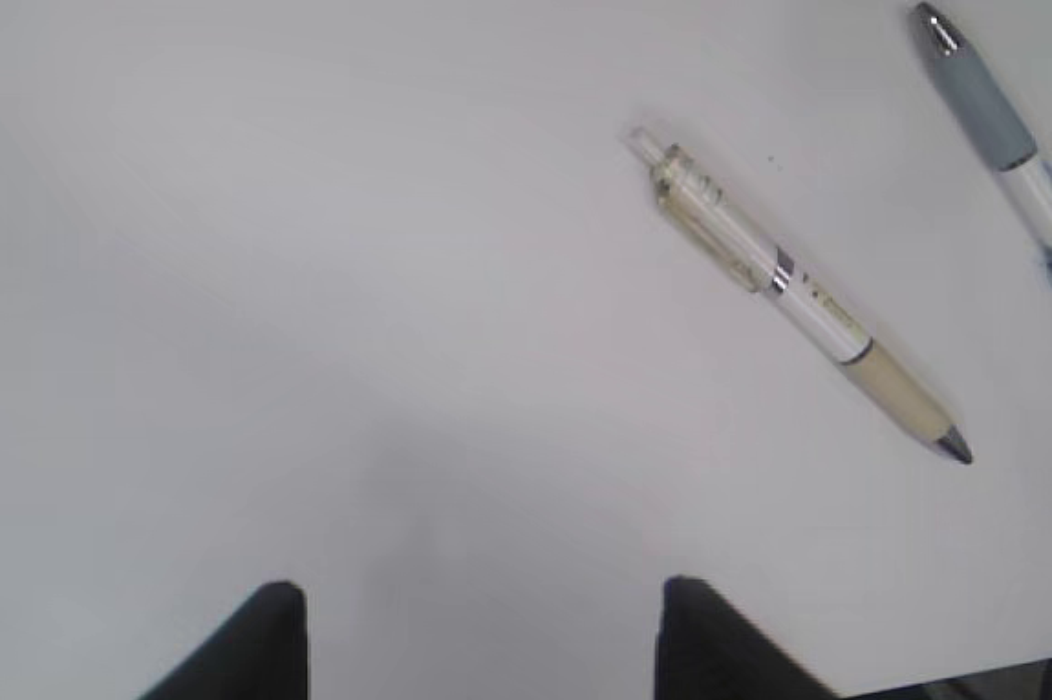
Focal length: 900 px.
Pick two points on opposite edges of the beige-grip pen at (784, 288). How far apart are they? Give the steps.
Actual size ~ 15.0 cm
Edges: (629, 137), (964, 464)
Size in pixels = sqrt((964 - 629)**2 + (464 - 137)**2) = 468 px
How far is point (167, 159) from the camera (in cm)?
24.6
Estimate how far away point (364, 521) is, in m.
0.271
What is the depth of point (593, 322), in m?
0.271
